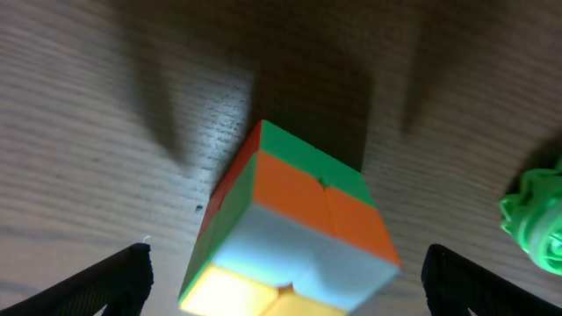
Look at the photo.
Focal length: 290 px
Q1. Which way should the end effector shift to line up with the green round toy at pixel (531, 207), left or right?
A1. Right.

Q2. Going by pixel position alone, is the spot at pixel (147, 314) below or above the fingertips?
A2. Below.

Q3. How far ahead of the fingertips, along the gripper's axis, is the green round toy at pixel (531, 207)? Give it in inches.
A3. Around 1.1 in.

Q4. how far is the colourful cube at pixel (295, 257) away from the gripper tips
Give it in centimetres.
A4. Around 2.2 cm.

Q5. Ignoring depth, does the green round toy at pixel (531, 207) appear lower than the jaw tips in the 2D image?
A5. No.

